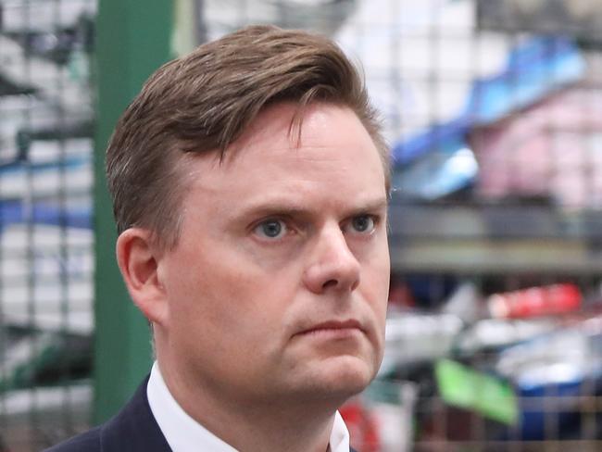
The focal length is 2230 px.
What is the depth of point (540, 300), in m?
6.981
